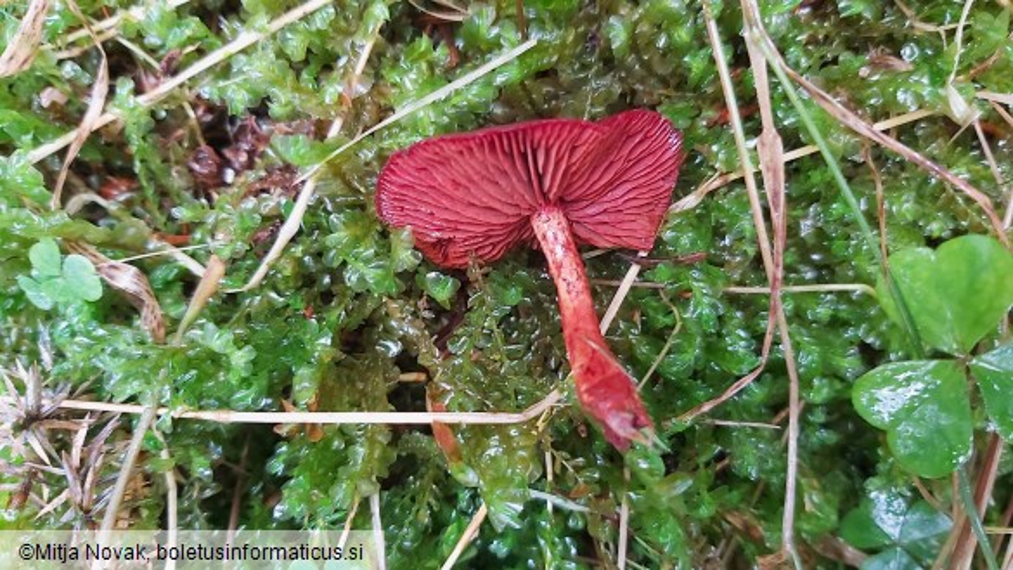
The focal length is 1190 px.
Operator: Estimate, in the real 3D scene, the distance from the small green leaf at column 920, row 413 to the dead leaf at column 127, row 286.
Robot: 10.6 centimeters
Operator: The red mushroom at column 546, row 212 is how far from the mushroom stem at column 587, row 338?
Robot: 1.9 centimeters
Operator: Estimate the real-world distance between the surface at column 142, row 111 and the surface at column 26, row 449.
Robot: 4.8 centimeters
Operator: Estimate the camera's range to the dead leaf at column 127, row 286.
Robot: 16.0 centimeters
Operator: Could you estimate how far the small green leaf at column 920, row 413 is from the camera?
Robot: 15.3 centimeters
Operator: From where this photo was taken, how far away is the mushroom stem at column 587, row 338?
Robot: 15.1 centimeters
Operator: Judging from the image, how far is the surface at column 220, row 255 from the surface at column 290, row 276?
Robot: 1.0 centimeters
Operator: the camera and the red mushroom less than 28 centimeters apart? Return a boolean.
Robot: true
